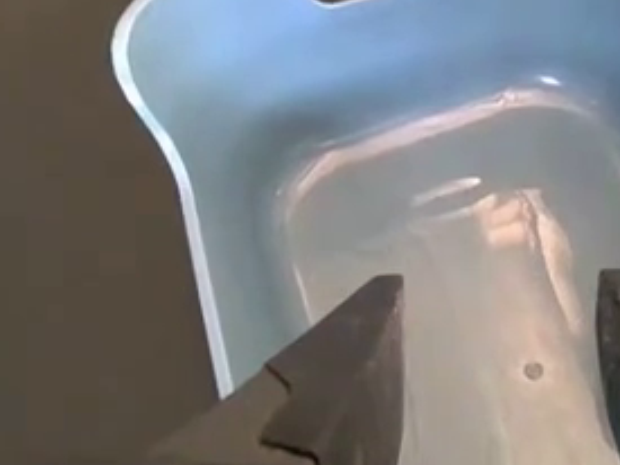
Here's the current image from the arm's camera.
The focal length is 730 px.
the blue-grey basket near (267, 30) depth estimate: 0.199 m.
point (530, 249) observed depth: 0.206 m.
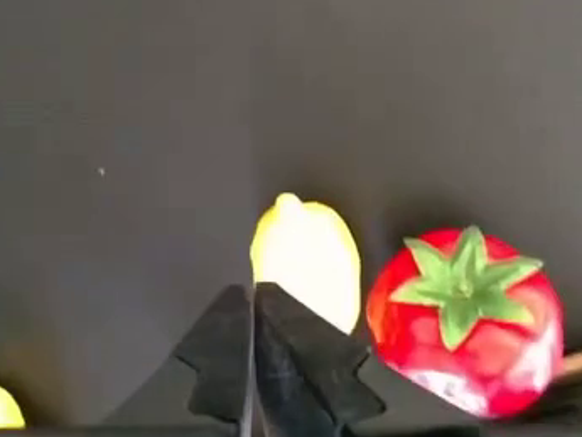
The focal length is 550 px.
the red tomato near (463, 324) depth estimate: 0.195 m.
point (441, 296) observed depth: 0.204 m.
